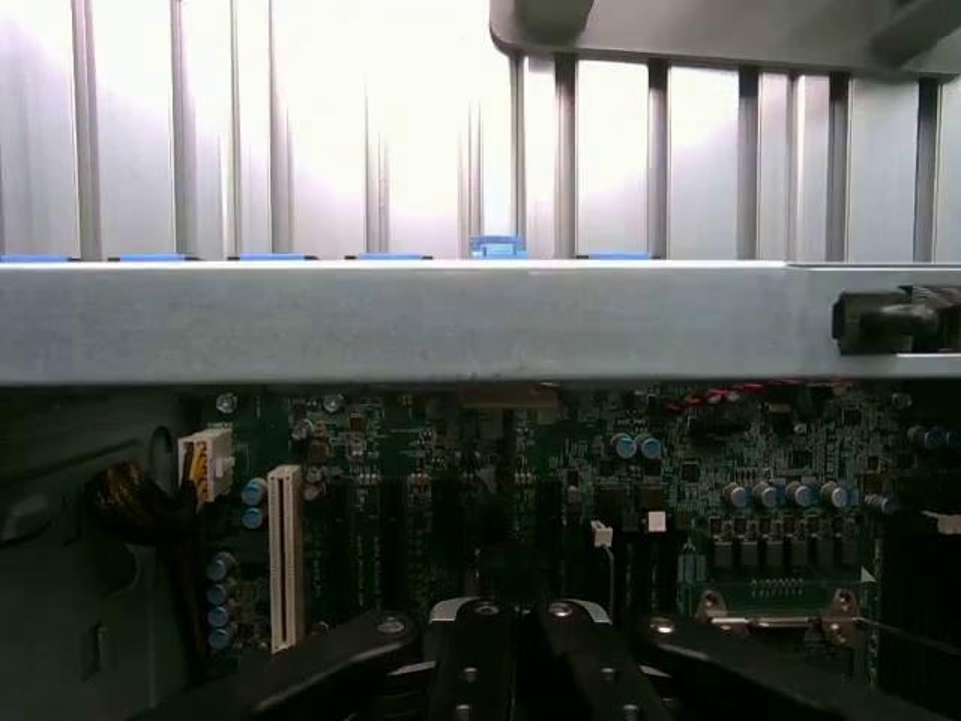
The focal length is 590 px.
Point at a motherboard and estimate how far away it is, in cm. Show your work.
Location: (729, 503)
Edge pixels: (205, 523), (880, 531)
Size in pixels = √((880 − 205)² + (531 − 523)²) = 675 px
Real size ≈ 27.4 cm
Depth = focal length × real size / size in pixels = 590 × 27.4 / 675 = 23.9 cm
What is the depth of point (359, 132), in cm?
24.6
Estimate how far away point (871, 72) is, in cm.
25.2
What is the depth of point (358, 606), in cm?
23.5
